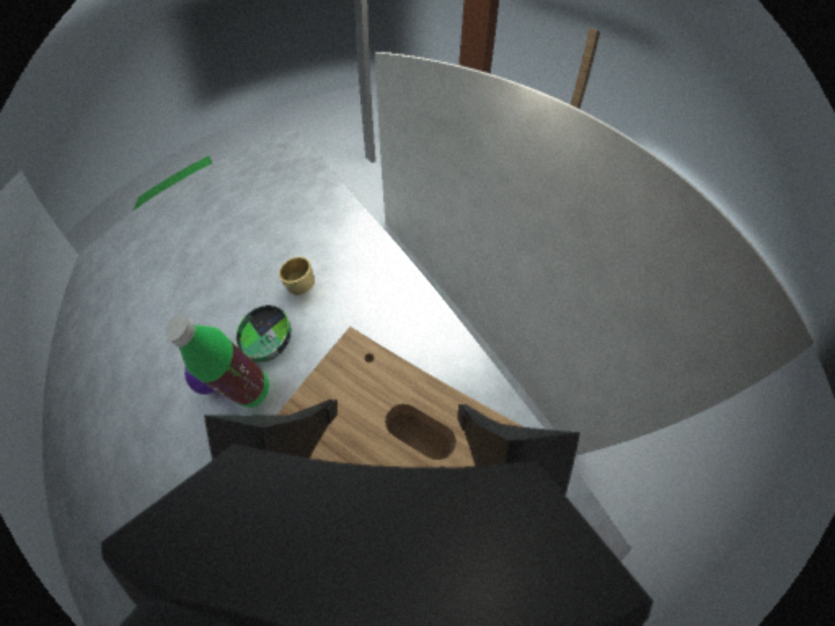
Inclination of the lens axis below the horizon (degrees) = 57
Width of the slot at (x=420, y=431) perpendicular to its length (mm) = 34
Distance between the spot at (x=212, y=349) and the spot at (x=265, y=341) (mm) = 144
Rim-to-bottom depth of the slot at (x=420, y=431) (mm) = 43
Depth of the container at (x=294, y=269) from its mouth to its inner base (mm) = 27
